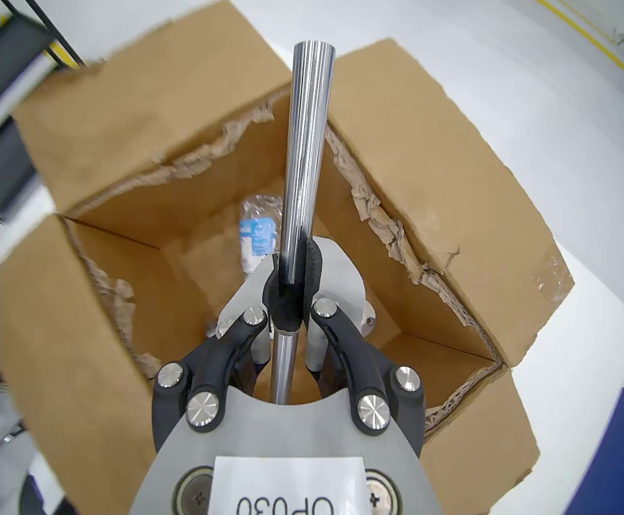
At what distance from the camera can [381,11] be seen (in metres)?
1.199

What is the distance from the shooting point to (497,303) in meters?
0.183

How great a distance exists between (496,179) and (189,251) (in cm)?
35.9

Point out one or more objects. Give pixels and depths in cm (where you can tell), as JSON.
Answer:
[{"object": "open cardboard box", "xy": [429, 161], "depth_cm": 19.8}, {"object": "crinkly plastic bottle", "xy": [255, 229]}]

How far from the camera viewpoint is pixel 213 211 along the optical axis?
31.3cm

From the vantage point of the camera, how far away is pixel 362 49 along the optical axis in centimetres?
21.5

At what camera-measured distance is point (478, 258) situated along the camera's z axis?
18.9cm

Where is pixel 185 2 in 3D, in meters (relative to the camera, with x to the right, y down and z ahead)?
(-0.630, -1.384, 1.168)

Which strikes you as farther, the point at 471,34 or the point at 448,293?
the point at 471,34

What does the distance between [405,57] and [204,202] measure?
0.877 ft

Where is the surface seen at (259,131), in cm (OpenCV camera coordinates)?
(-4.1, -11.9, 22.8)

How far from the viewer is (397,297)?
267mm

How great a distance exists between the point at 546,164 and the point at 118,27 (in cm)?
245.4

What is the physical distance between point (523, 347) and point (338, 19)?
1.671m

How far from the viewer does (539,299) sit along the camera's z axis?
0.188m

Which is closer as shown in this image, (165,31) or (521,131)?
(165,31)

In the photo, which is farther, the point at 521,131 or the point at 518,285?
the point at 521,131

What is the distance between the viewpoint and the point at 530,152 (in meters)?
1.126
